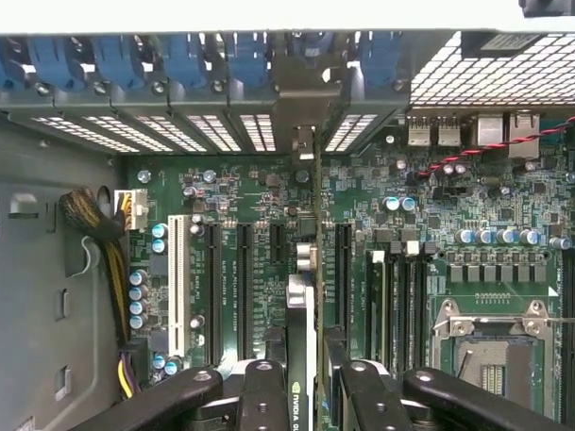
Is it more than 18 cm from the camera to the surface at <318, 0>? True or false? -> false
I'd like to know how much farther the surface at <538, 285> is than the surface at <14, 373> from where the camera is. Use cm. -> about 8.8 cm
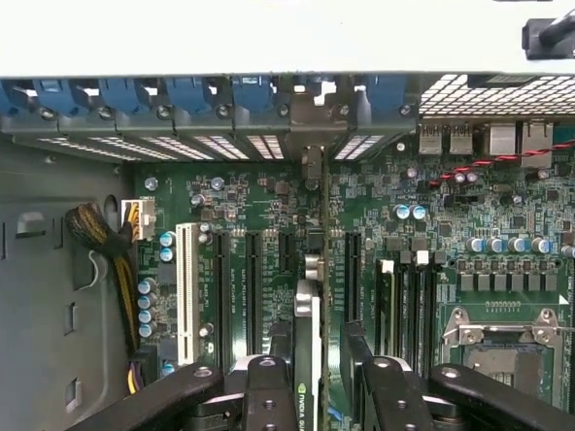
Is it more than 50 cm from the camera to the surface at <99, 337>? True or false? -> false
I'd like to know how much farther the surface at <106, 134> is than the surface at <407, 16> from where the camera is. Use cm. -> about 5.3 cm
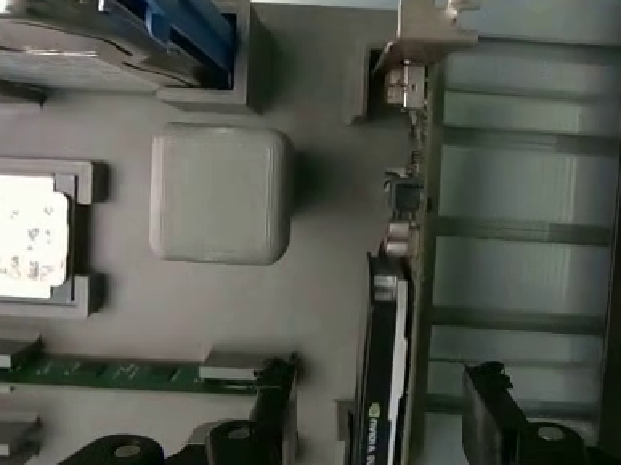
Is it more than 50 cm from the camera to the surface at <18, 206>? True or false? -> false
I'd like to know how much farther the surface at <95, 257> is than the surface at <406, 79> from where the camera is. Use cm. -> about 9.1 cm
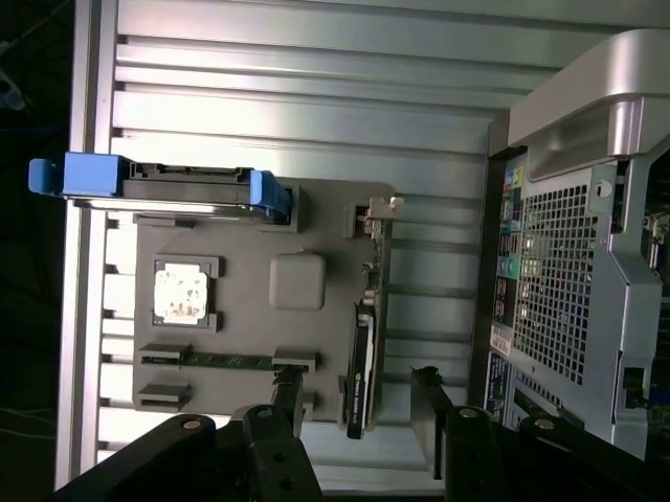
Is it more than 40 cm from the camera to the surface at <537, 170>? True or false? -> false
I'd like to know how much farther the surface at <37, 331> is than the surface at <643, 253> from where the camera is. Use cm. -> about 88.0 cm
